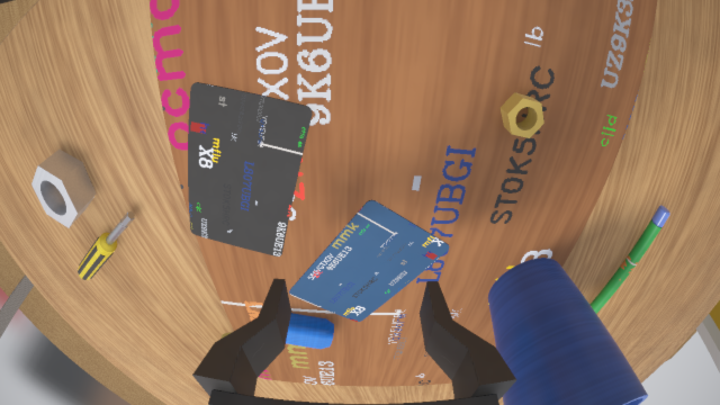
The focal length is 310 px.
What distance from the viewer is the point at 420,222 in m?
0.153

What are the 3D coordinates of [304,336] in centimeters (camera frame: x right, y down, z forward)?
(-3.6, 8.7, 18.8)

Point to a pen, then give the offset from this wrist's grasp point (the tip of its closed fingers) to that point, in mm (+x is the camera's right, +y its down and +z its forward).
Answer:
(631, 258), offset (200, 3, 49)

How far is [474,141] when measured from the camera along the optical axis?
0.421 ft

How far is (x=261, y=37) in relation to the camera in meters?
0.104

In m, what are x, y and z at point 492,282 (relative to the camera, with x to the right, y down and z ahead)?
(0.083, 0.051, 0.182)

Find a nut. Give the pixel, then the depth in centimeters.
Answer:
[530,119], 11.7 centimeters

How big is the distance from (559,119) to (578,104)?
0.013 metres

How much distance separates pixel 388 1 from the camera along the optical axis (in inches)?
3.81

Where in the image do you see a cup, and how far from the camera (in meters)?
(557, 341), 0.120 meters

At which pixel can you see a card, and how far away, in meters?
[368, 263], 0.169 meters

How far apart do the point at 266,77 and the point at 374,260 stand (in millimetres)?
107

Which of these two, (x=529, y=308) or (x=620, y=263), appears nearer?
(x=529, y=308)

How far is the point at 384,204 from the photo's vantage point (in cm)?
14.7

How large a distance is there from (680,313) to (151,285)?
606 mm

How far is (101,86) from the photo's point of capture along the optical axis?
0.358ft

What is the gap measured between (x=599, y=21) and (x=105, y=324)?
17.75 inches

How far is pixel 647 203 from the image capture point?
0.484ft

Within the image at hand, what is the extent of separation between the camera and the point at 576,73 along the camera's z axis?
0.107m

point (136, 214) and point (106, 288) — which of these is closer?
point (136, 214)

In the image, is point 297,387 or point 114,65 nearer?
point 114,65

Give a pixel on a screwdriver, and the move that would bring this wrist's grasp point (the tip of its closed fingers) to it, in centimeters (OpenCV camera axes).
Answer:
[102,249], offset (-16.1, -0.8, 3.3)

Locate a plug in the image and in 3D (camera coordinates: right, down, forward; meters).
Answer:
(309, 331), at (-0.032, 0.082, 0.187)
